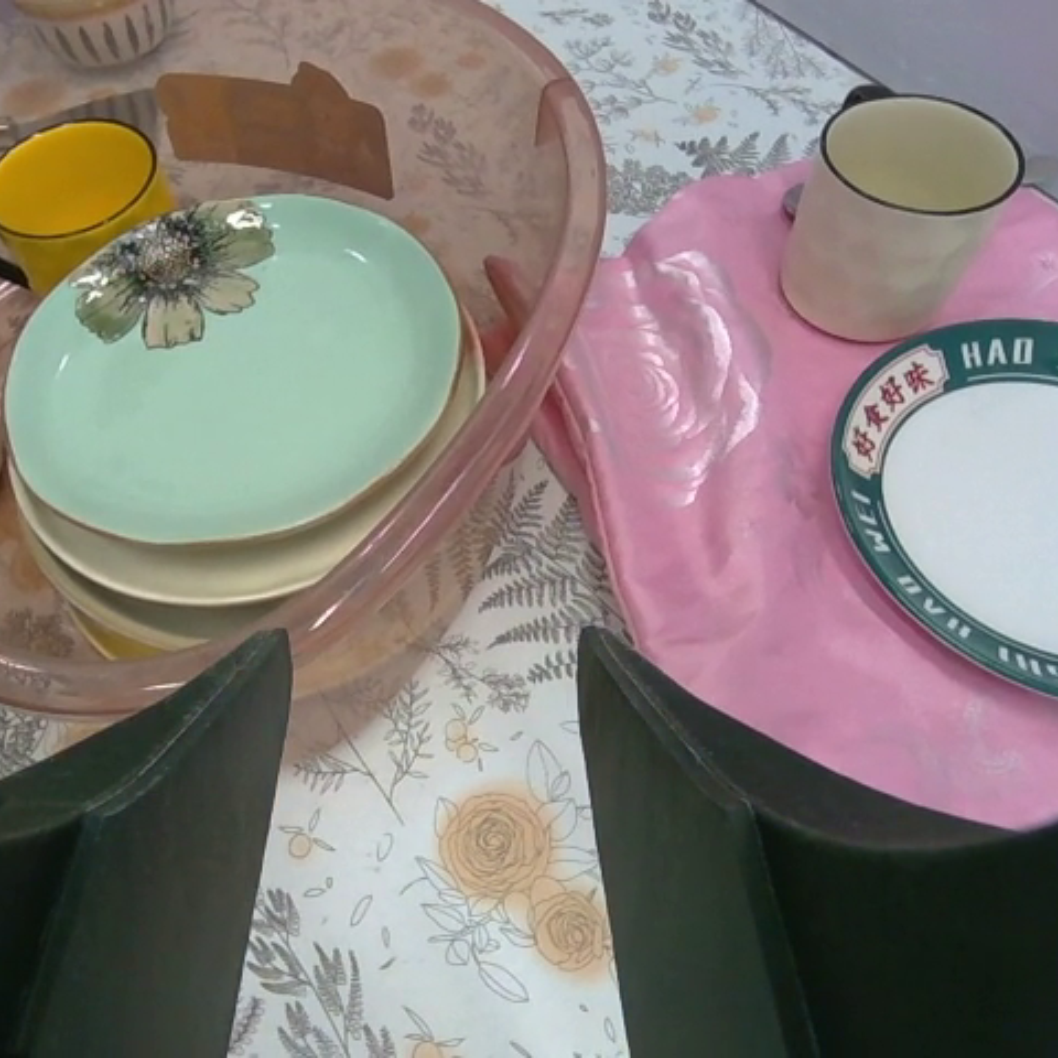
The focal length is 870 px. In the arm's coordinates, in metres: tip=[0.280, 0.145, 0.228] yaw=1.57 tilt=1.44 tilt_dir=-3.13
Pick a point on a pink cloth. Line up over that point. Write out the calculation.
Pink cloth: pixel (695, 397)
Going straight down, the gripper lands at: (468, 889)
Gap right in the image ≈ 0.115 m
Gap up in the image ≈ 0.223 m
Image right, in the arm's axes = (cos(yaw), sin(yaw)) = (cos(1.57), sin(1.57)) = (0.001, 1.000)
Image up, in the arm's axes = (-sin(yaw), cos(yaw)) = (-1.000, 0.001)
Move = gap right · image right + gap up · image up = 0.115 · (0.001, 1.000) + 0.223 · (-1.000, 0.001) = (-0.223, 0.115) m
New position = tip + move = (0.280, 0.145) + (-0.223, 0.115) = (0.057, 0.260) m
Distance to move = √((-0.223)² + 0.115²) = 0.251 m
Already lined up (within 0.02 m)? 0.251 ≥ 0.02, so no
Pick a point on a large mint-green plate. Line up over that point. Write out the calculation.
Large mint-green plate: pixel (245, 362)
Going straight down, the gripper lands at: (468, 889)
Gap right in the image ≈ -0.093 m
Gap up in the image ≈ 0.205 m
Image right, in the arm's axes = (cos(yaw), sin(yaw)) = (cos(1.57), sin(1.57)) = (0.001, 1.000)
Image up, in the arm's axes = (-sin(yaw), cos(yaw)) = (-1.000, 0.001)
Move = gap right · image right + gap up · image up = -0.093 · (0.001, 1.000) + 0.205 · (-1.000, 0.001) = (-0.205, -0.093) m
New position = tip + move = (0.280, 0.145) + (-0.205, -0.093) = (0.075, 0.052) m
Distance to move = √((-0.205)² + (-0.093)²) = 0.225 m
Already lined up (within 0.02 m)? 0.225 ≥ 0.02, so no
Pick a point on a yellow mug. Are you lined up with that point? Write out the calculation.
Yellow mug: pixel (82, 181)
Going straight down, the gripper lands at: (468, 889)
Gap right in the image ≈ -0.191 m
Gap up in the image ≈ 0.326 m
Image right, in the arm's axes = (cos(yaw), sin(yaw)) = (cos(1.57), sin(1.57)) = (0.001, 1.000)
Image up, in the arm's axes = (-sin(yaw), cos(yaw)) = (-1.000, 0.001)
Move = gap right · image right + gap up · image up = -0.191 · (0.001, 1.000) + 0.326 · (-1.000, 0.001) = (-0.326, -0.191) m
New position = tip + move = (0.280, 0.145) + (-0.326, -0.191) = (-0.046, -0.046) m
Distance to move = √((-0.326)² + (-0.191)²) = 0.378 m
Lined up (within 0.02 m)? 0.378 ≥ 0.02, so no
